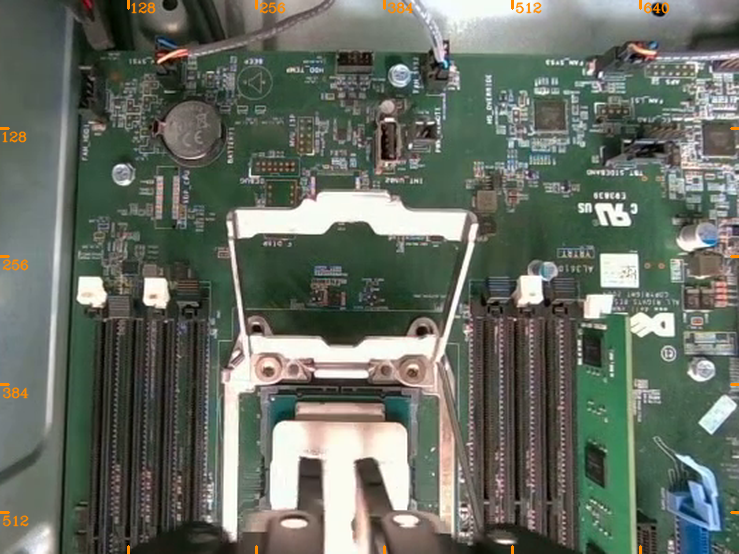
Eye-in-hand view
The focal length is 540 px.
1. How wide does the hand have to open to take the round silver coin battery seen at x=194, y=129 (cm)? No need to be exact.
Around 2 cm
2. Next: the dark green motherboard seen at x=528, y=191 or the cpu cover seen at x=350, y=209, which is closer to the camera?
The cpu cover
